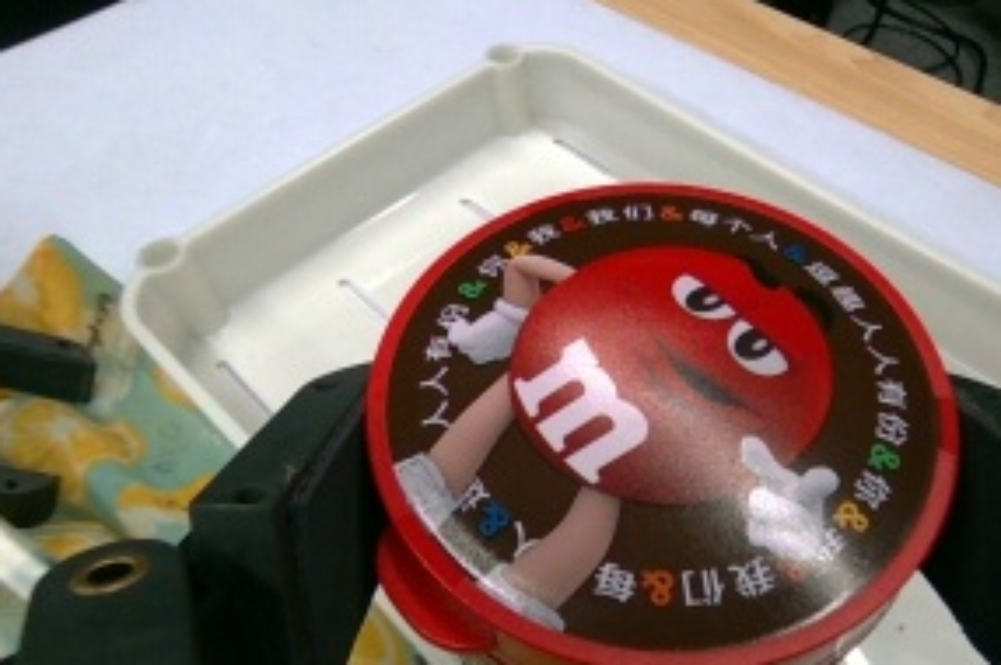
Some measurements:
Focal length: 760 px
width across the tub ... 6.7 cm.
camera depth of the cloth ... 23.4 cm.
